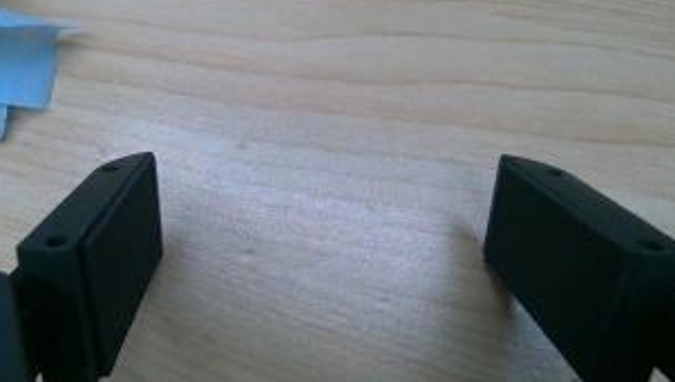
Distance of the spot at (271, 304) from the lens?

Roughly 0.097 meters

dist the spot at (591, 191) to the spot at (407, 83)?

Roughly 0.057 meters

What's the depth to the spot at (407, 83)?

Roughly 0.125 meters

